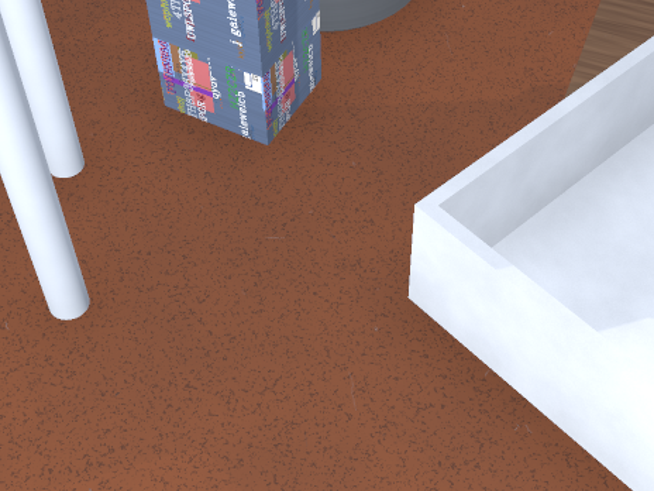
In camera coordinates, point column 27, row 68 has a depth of 0.578 metres.
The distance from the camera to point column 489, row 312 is 0.525 metres.
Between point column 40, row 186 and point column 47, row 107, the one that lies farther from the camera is point column 47, row 107.
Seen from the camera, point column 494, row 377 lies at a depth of 0.552 metres.
